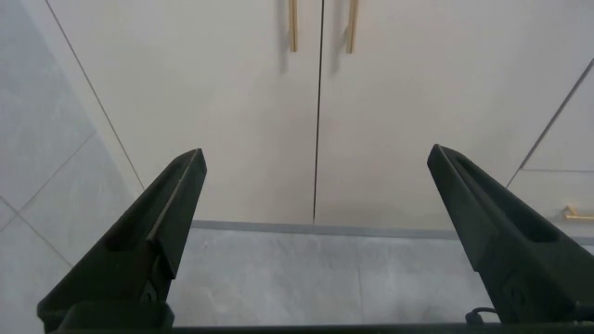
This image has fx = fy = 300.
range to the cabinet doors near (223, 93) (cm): 51.8
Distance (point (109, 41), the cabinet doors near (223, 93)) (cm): 18.9
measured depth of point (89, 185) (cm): 58.3
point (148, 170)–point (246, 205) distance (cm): 22.9
